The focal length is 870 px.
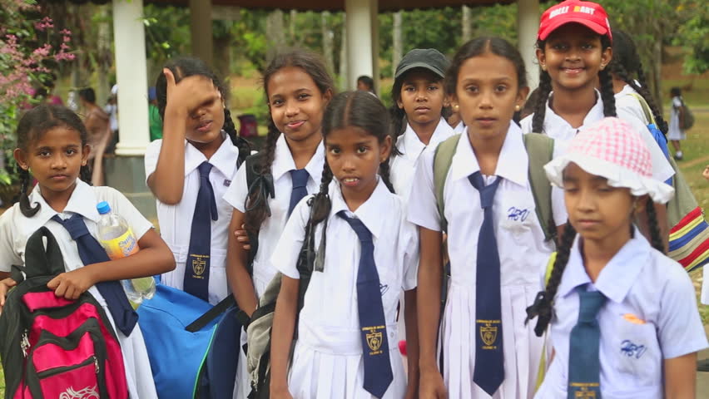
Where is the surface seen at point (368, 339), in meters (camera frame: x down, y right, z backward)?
(0.44, 0.04, -2.74)

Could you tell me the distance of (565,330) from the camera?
2314 millimetres

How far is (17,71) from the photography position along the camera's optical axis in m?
7.27

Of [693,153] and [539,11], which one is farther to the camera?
[693,153]

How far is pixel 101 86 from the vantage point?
18.5 meters

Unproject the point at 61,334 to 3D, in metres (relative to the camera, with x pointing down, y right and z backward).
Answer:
(0.46, -0.99, -2.93)

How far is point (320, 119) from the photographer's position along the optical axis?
3320 mm

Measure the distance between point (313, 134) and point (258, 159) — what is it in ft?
0.76

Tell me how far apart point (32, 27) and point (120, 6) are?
43.9 inches

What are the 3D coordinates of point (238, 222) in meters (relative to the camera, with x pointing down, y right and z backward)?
(0.09, -0.44, -3.32)

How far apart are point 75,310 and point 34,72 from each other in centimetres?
670

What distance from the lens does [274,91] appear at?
10.9ft

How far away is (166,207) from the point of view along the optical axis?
352 centimetres

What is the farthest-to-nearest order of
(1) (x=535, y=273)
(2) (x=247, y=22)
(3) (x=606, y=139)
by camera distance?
(2) (x=247, y=22) → (1) (x=535, y=273) → (3) (x=606, y=139)

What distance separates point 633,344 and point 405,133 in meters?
1.97

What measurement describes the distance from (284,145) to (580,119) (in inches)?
44.3

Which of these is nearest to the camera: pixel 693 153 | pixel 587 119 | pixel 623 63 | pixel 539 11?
pixel 587 119

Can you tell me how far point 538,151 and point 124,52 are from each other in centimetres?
852

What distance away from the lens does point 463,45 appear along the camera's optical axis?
2.90 metres

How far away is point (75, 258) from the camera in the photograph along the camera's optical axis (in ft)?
10.2

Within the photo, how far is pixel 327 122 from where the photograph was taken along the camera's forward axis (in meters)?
2.90

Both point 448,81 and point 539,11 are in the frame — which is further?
point 539,11

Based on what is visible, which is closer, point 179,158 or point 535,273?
point 535,273
